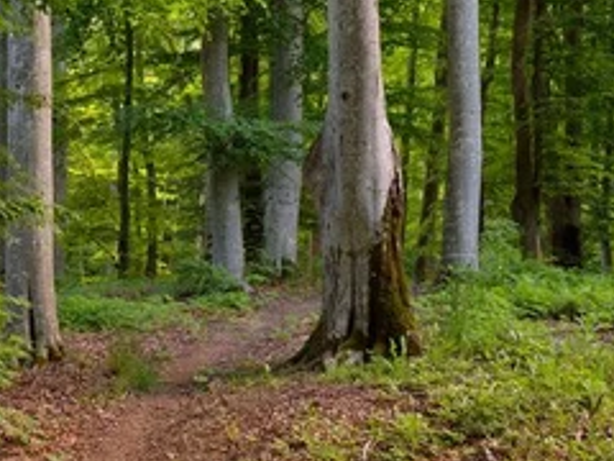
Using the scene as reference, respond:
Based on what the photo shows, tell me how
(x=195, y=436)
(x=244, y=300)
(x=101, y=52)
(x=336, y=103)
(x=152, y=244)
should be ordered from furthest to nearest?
(x=152, y=244) → (x=101, y=52) → (x=244, y=300) → (x=336, y=103) → (x=195, y=436)

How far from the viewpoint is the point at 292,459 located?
4754 mm

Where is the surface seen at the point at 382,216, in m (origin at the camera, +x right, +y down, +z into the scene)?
(0.56, -0.11, 7.03)

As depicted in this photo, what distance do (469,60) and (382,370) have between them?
5.55m

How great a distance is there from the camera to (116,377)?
7.61 metres

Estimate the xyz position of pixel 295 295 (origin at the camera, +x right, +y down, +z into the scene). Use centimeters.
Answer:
(-22, 106, 1434)

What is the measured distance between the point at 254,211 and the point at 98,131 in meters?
4.45

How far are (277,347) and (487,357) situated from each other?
3120 mm

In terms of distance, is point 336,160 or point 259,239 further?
point 259,239

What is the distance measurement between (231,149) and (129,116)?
5.80 feet

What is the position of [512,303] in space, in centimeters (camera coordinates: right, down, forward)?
(192, 69, 889)

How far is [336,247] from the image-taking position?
279 inches

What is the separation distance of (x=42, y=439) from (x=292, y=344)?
3908mm

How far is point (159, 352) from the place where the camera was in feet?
30.6

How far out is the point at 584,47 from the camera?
16.2 metres

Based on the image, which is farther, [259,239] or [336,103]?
[259,239]

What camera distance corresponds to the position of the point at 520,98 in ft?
47.0

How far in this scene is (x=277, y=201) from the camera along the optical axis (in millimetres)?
16085

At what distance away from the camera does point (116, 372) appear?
7.83 meters

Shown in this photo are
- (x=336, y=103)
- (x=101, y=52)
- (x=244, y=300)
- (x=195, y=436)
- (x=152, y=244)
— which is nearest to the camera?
(x=195, y=436)

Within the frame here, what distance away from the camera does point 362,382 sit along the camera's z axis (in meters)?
6.29

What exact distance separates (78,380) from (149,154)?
10899mm

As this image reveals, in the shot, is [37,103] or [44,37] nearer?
[37,103]
